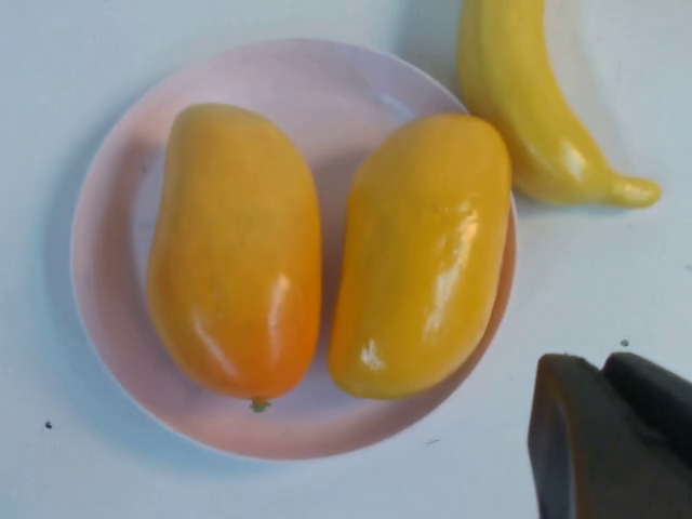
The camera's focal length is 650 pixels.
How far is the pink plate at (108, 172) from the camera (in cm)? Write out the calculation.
Physical span ≈ 18.6 cm
Edges: (202, 62), (377, 441)
Span in pixels = √((377 − 202)² + (441 − 62)²) = 417 px
Distance from the camera = focal length × physical span / span in pixels = 650 × 18.6 / 417 = 29.0 cm
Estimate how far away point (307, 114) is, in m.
0.31
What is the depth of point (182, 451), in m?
0.27
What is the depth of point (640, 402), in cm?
9.2
